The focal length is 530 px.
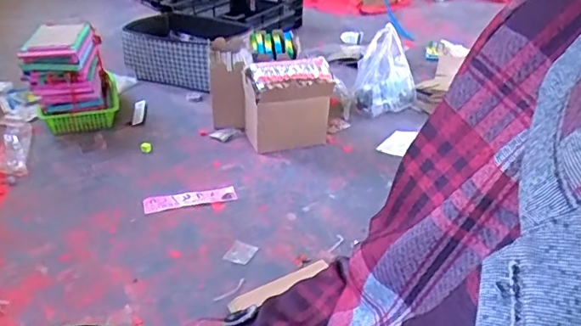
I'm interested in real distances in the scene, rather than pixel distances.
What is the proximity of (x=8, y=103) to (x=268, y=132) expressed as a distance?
1.034 metres

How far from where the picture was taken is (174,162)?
152.2 centimetres

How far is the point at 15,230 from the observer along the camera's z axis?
1.260 meters

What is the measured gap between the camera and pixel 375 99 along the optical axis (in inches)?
72.17

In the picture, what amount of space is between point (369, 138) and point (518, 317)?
159.6cm

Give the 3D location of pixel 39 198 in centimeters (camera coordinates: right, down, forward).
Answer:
(-65.0, 9.1, 136.0)

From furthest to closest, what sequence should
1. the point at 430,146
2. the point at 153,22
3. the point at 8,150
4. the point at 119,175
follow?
the point at 153,22, the point at 8,150, the point at 119,175, the point at 430,146

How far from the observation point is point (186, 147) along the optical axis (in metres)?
1.611

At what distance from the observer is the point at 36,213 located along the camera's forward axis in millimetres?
1313

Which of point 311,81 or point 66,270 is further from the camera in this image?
point 311,81

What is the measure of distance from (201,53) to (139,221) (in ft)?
2.541

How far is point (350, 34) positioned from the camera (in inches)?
98.95

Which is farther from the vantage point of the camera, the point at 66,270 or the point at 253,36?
the point at 253,36

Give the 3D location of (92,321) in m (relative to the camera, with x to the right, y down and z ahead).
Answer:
(-0.382, 0.305, 1.013)

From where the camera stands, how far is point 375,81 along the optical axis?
6.063 feet

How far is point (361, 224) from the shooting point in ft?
4.200

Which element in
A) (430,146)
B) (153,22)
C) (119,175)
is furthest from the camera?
(153,22)

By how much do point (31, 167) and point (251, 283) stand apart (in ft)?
2.599

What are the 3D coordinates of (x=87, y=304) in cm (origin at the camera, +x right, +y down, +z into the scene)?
(-40.8, 28.4, 105.4)

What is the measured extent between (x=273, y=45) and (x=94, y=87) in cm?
59.1

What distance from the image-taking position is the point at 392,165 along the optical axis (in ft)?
5.089

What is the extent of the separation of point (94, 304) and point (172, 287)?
154mm

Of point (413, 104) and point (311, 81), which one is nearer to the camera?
point (311, 81)
